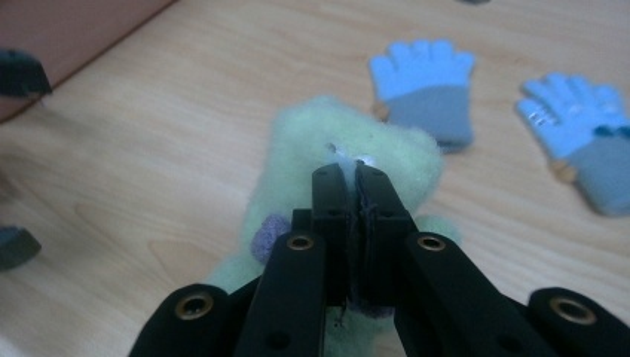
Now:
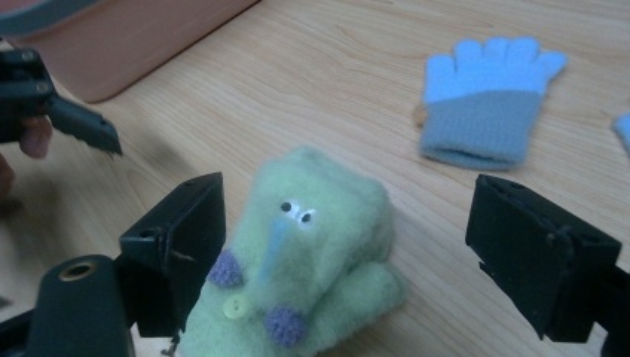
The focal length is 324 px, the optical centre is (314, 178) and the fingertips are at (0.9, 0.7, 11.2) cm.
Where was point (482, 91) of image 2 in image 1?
[425, 87]
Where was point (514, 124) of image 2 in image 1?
[458, 113]
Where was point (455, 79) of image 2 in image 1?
[400, 78]
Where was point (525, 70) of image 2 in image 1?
[449, 68]
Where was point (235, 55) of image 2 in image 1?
[169, 61]
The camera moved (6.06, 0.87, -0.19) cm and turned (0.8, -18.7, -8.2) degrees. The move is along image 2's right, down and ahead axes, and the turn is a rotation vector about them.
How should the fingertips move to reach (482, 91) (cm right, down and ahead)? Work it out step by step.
In image 1: (425, 87)
Lens distortion: small
Without the rotation = (425, 87) rotated by (-0.8, 18.7, 8.2) degrees = (578, 103)
Shift in x = 578 - 482 = 96 px
Pixels from centre = 578 - 314 = 264 px
Depth = (focal length * move right - pixels from centre * move ahead) / shift = (324 * 6.06 - 264 * (-0.19)) / 96 = (1963.44 - (-50.16)) / 96 = 2013.6 / 96 = 21.0 cm
Right of the camera = (x - centre x) * depth / focal length = (482 - 314) * 21.0 / 324 = 10.9 cm
Down from the camera = (y - centre y) * depth / focal length = (91 - 178) * 21.0 / 324 = -5.6 cm
Offset = (right, down, depth) - fingertips = (10.9, -5.6, 21.0) - (0.9, 0.7, 11.2) = (10.0, -6.3, 9.8) cm
Between the fingers? no
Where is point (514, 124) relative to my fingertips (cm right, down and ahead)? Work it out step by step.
In image 1: (458, 113)
Lens distortion: small
Without the rotation = (458, 113) rotated by (-0.8, 18.7, 8.2) degrees = (622, 137)
Shift in x = 622 - 514 = 108 px
Pixels from centre = 622 - 314 = 308 px
Depth = (focal length * move right - pixels from centre * move ahead) / shift = (324 * 6.06 - 308 * (-0.19)) / 108 = (1963.44 - (-58.52)) / 108 = 2021.96 / 108 = 18.7 cm
Right of the camera: about 11.7 cm
Down from the camera: about -3.1 cm
Offset = (right, down, depth) - fingertips = (11.7, -3.1, 18.7) - (0.9, 0.7, 11.2) = (10.8, -3.8, 7.5) cm
Between the fingers? no
